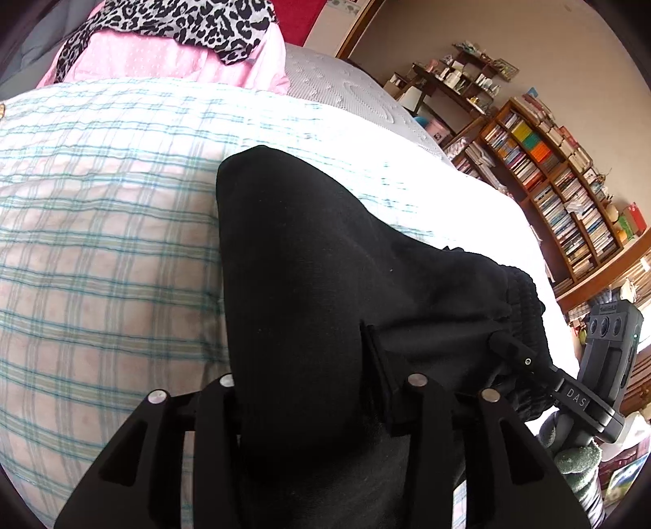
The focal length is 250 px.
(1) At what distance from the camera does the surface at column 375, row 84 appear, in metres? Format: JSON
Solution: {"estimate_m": 1.594}
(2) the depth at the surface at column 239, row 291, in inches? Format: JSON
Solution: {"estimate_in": 3.9}
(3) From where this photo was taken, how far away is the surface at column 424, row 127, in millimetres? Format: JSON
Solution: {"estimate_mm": 2366}
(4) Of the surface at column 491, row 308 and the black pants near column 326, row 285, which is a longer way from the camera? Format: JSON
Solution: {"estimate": "surface at column 491, row 308"}
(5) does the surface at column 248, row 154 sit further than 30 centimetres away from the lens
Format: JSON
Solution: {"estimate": false}
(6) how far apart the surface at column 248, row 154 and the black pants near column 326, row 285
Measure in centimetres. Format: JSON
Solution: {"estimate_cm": 11.1}
